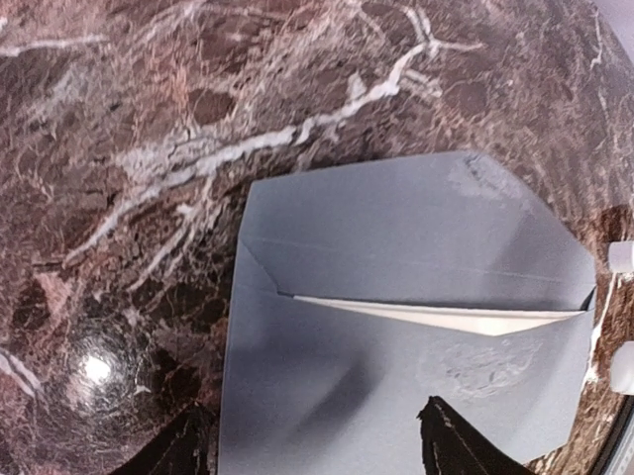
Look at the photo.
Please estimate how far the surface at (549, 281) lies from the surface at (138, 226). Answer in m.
0.196 meters
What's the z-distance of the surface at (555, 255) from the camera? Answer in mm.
158 millimeters
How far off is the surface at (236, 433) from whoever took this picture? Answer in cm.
10.3 centimeters
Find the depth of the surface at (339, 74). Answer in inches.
5.1 inches
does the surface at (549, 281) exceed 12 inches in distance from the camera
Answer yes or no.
no
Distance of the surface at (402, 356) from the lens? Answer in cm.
12.2 centimeters
